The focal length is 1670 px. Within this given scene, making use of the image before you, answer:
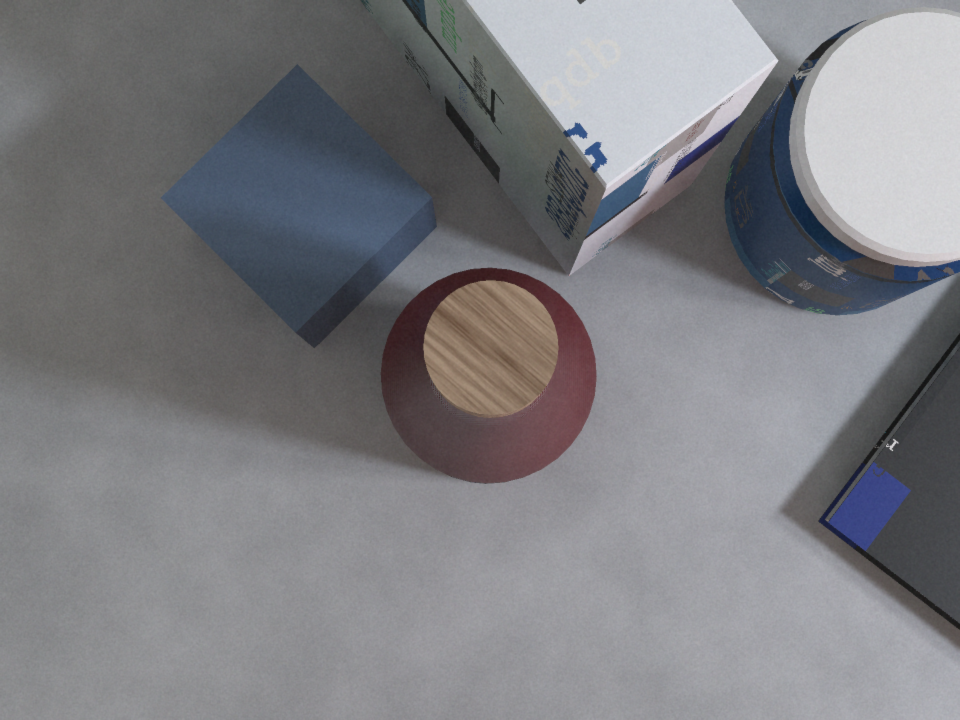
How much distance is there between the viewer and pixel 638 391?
0.603 m

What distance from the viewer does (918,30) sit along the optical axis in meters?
0.483

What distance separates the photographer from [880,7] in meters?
0.613

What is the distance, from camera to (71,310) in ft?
1.985

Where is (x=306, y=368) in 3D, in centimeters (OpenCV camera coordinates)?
(-6.2, 0.3, 60.3)

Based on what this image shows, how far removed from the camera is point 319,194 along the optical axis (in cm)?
54.5

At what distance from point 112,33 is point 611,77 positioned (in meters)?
0.254

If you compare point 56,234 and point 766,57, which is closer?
point 766,57

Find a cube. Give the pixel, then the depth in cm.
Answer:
(304, 206), 54.5 cm

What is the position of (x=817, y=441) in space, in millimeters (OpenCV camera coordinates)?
(121, 29, 601)

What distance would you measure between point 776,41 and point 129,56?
0.776 ft

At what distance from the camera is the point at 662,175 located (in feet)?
1.636

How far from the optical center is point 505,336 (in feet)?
1.222

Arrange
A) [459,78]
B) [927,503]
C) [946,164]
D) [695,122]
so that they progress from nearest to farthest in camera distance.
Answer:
[695,122], [946,164], [459,78], [927,503]

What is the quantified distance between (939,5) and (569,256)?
173mm

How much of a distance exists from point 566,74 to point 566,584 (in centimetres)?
22.8

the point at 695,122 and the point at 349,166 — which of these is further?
the point at 349,166

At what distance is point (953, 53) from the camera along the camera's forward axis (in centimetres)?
48.2

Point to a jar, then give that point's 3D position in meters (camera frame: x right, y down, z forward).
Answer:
(856, 169), at (0.108, -0.055, 0.480)
